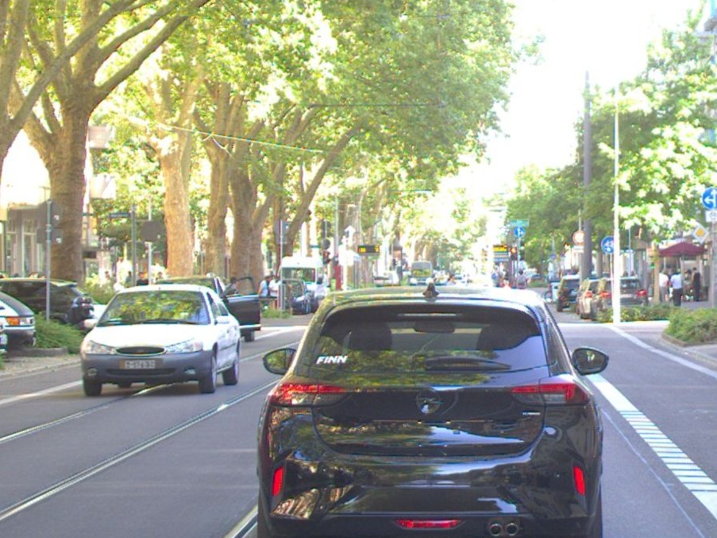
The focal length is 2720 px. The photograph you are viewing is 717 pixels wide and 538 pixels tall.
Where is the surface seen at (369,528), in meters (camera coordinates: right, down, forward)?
(0.05, 1.19, 12.49)

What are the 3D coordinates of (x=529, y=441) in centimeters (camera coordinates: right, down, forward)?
(79, 79, 1255)

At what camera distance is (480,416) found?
12.5 metres

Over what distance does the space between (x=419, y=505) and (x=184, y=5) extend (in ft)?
196

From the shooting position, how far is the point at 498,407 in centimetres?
1250

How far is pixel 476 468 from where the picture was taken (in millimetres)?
12455

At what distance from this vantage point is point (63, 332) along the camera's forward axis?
58.1 m

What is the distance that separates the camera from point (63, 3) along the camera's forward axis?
66.5m

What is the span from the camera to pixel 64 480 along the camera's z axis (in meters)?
20.1

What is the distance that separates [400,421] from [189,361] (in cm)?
2229

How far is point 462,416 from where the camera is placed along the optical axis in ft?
41.1

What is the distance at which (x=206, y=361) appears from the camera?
35.1 metres

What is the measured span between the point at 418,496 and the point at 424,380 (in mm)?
529

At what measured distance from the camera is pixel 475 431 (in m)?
12.5

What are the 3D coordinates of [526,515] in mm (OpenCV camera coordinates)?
(766, 1112, 12354)
